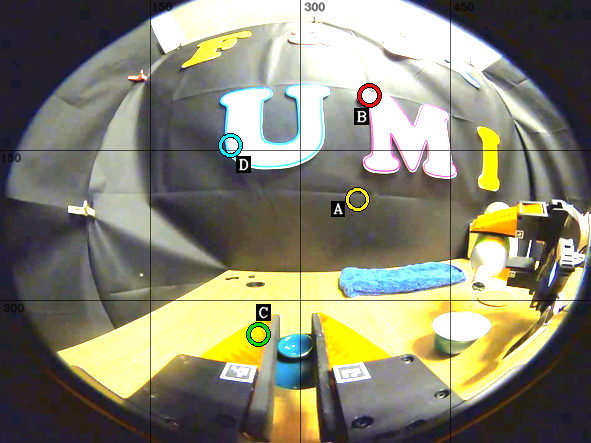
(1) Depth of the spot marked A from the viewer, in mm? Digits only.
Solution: 555
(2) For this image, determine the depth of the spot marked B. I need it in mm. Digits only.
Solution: 486
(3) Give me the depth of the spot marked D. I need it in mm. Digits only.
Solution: 518
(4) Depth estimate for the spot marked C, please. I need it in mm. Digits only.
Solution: 104
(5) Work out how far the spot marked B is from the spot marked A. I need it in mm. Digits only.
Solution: 408
